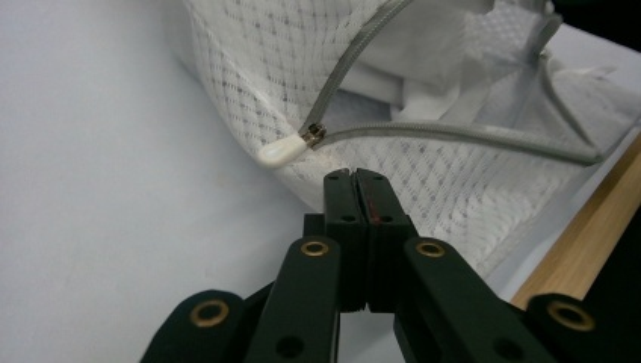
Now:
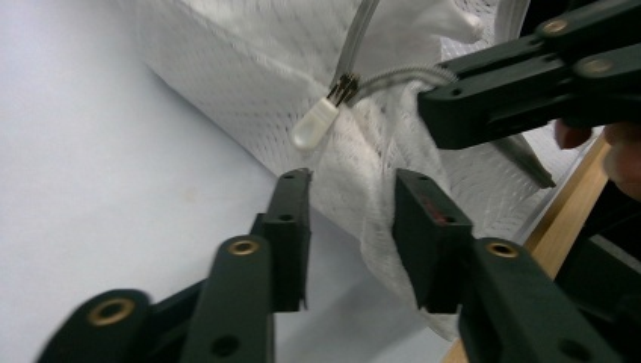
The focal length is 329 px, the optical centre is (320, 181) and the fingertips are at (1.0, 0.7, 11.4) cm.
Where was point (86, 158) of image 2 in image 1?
[124, 148]
